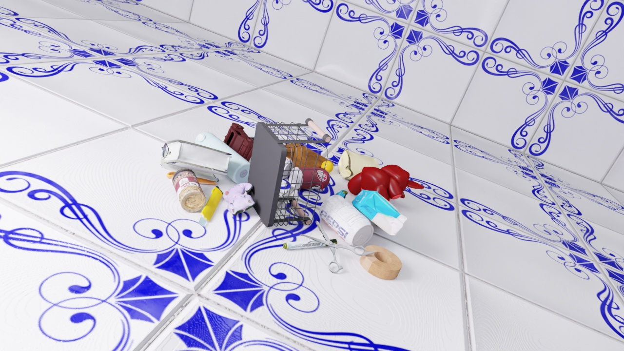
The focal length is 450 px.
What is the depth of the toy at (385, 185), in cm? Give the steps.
Opposite edges: (350, 192), (423, 186)
Actual span parallel to the image plane ≈ 22.5 cm
Apparent span = √((423 − 350)² + (192 − 186)²) = 73 px
Depth = focal length × actual span / apparent span = 450 × 22.5 / 73 = 138.7 cm
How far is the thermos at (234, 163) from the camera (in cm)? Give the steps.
Opposite edges: (199, 133), (247, 181)
Actual span parallel to the image plane ≈ 18.7 cm
Apparent span = √((247 − 199)² + (181 − 133)²) = 68 px
Depth = focal length × actual span / apparent span = 450 × 18.7 / 68 = 123.8 cm
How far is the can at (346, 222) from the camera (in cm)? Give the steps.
Opposite edges: (324, 199), (366, 244)
Actual span parallel to the image plane ≈ 15.1 cm
Apparent span = √((366 − 324)² + (244 − 199)²) = 62 px
Depth = focal length × actual span / apparent span = 450 × 15.1 / 62 = 109.6 cm
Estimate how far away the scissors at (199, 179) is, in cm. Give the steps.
Opposite edges: (166, 174), (216, 183)
Actual span parallel to the image plane ≈ 12.6 cm
Apparent span = √((216 − 166)² + (183 − 174)²) = 51 px
Depth = focal length × actual span / apparent span = 450 × 12.6 / 51 = 111.2 cm
